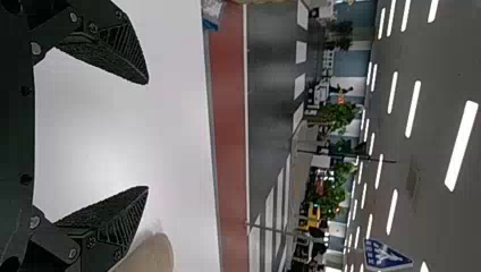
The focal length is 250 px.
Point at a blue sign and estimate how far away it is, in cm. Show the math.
Location: (382, 258)
Opposite edges: (364, 255), (404, 255)
Apparent size = 404 - 364 = 40 px
True size ≈ 43.8 cm
Distance from the camera = focal length * true size / apparent size = 250 * 43.8 / 40 = 273.8 cm
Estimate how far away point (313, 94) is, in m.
9.41
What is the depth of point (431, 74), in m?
4.66
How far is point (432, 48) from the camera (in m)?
4.75
